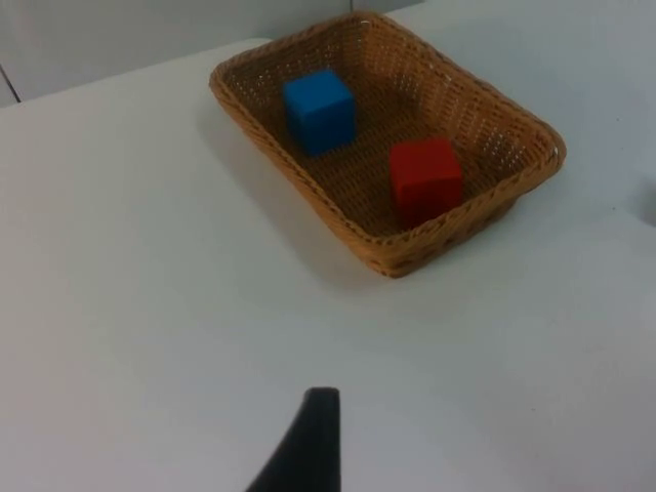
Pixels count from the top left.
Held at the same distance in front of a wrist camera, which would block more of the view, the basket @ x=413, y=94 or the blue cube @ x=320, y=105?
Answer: The basket
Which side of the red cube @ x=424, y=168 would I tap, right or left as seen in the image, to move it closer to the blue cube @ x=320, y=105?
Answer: Right
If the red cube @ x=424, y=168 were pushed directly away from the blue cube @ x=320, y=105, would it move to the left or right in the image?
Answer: Right
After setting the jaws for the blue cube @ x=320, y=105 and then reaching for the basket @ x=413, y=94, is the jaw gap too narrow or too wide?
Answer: Too narrow
